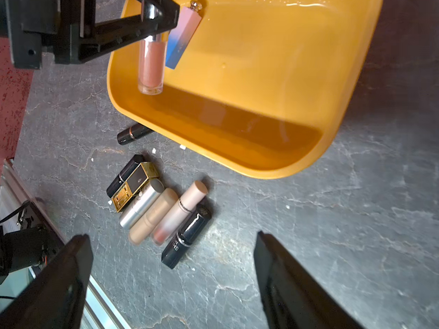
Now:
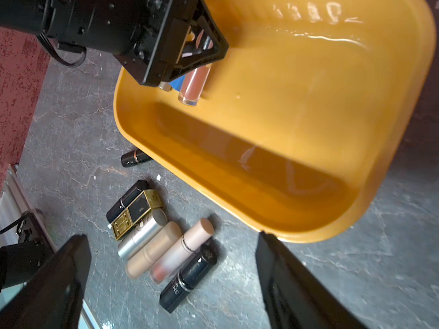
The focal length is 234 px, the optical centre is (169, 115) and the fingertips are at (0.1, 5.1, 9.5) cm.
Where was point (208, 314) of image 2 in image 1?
[206, 265]
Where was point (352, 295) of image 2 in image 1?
[328, 226]
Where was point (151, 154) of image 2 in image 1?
[148, 124]
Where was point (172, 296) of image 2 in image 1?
[173, 253]
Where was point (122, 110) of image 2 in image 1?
[116, 88]
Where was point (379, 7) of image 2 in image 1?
out of view
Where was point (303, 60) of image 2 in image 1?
[280, 27]
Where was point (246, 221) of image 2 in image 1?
[234, 168]
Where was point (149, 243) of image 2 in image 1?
[149, 210]
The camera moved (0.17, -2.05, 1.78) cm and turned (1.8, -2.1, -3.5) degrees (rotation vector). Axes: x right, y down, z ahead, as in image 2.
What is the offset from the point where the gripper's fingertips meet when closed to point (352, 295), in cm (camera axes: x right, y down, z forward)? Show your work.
Match in image 1: (328, 226)
Lens distortion: small, but non-square pixels can throw off triangulation
Estimated depth: about 16.7 cm
Right of the camera: about 13.1 cm
Down from the camera: about 12.0 cm
From the fingertips = (right, down, depth) - fingertips = (13.1, 12.0, 16.7) - (0.1, 5.1, 9.5) = (13.0, 6.9, 7.2) cm
Between the fingers? no
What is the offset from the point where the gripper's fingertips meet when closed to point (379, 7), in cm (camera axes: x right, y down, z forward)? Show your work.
Match in image 1: out of view, so can't triangulate
Estimated depth: about 14.5 cm
Right of the camera: about 13.0 cm
Down from the camera: about -6.2 cm
From the fingertips = (right, down, depth) - fingertips = (13.0, -6.2, 14.5) - (0.1, 5.1, 9.5) = (12.9, -11.3, 5.0) cm
Between the fingers? no
